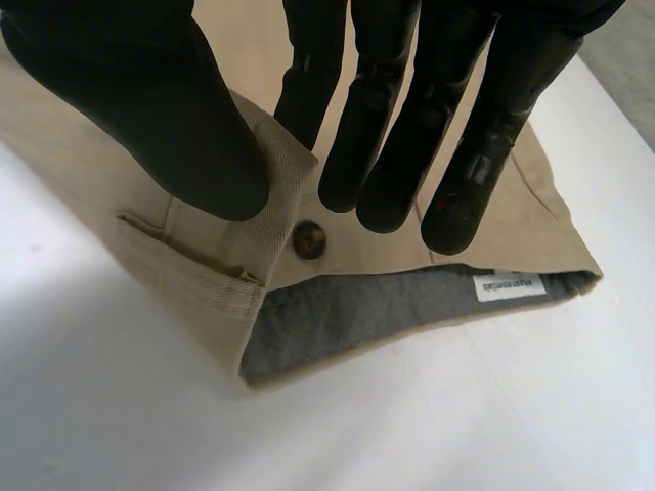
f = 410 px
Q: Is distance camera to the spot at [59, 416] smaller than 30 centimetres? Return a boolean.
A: true
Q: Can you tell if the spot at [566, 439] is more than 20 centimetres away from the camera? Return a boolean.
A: true
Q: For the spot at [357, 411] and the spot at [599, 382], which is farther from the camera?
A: the spot at [599, 382]
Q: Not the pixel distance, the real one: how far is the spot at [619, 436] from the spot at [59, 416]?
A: around 33.5 centimetres
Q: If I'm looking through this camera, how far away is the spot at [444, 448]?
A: around 21.7 centimetres
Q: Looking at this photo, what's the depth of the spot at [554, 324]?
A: around 28.7 centimetres
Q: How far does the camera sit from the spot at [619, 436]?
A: around 27.5 centimetres
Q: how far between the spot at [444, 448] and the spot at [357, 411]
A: around 5.7 centimetres
